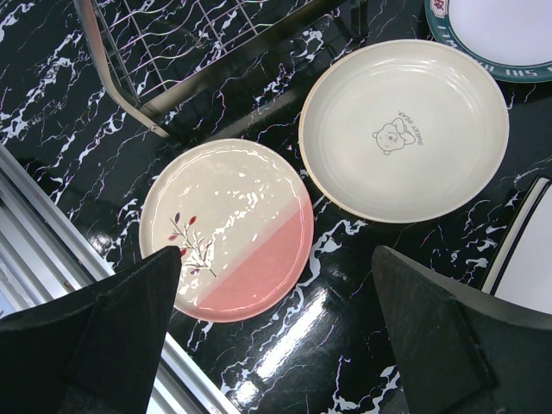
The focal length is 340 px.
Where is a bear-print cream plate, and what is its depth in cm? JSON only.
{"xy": [403, 122], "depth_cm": 36.1}
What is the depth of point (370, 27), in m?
0.404
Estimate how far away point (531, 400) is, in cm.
6.1
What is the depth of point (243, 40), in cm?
43.6
